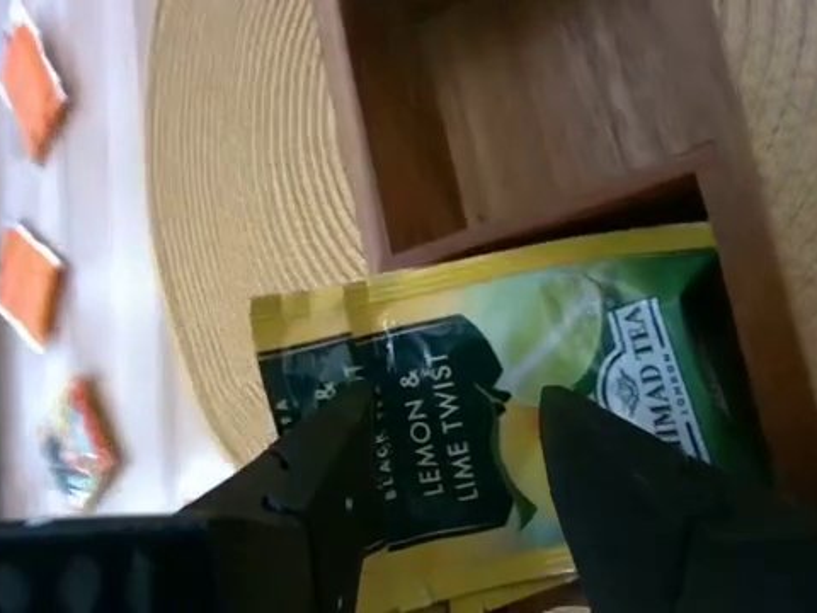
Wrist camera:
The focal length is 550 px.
Find the left/right offset of the green-and-yellow tea sachet at (x=554, y=331) relative to the tips of the gripper. Reply in plain English.
Roughly 1.7 cm to the right.
What lateral offset separates the brown three-compartment wooden tray at (x=548, y=103) from the gripper's fingertips? Reply in plain English.
2.7 cm to the right, more or less.
Suppose you drive the end effector forward by 12 cm. Would you still come up short of the brown three-compartment wooden tray at (x=548, y=103)?
no
